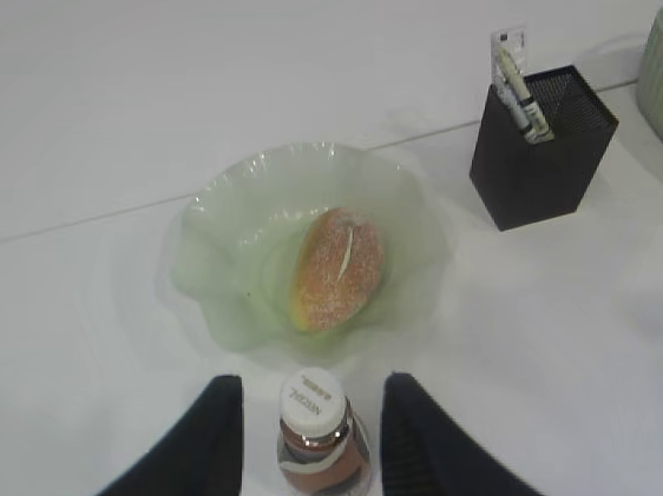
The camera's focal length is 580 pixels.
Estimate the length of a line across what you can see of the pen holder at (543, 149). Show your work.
Actual size ≈ 12.9 cm
Edge pixels: (470, 166), (617, 125)
Size in the image = sqrt((617 - 470)^2 + (166 - 125)^2) = 153 px
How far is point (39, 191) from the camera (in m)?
0.597
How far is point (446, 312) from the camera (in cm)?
47.5
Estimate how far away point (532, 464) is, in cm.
40.4
